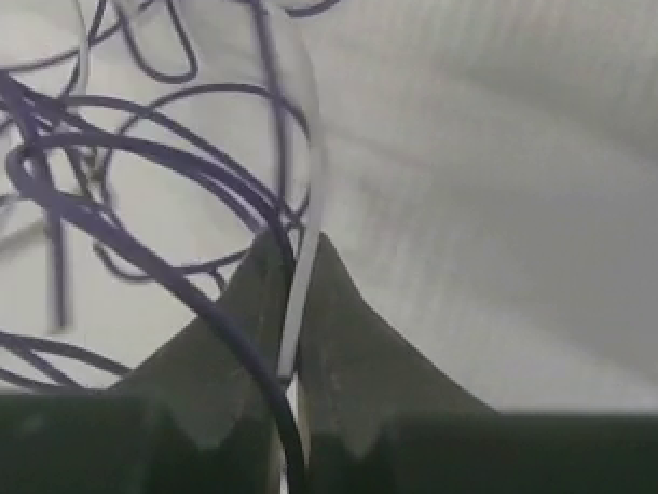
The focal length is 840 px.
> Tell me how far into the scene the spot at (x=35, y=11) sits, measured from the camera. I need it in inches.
It's roughly 9.4 inches from the lens.
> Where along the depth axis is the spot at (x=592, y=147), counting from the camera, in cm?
It's about 16.3 centimetres away.
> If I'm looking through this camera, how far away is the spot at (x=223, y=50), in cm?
Its depth is about 20.5 centimetres.
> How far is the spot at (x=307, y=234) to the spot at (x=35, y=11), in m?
Close to 0.121 metres.
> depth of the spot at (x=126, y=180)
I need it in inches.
Depth: 9.2 inches.
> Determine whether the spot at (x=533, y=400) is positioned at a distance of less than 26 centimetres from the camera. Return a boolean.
True
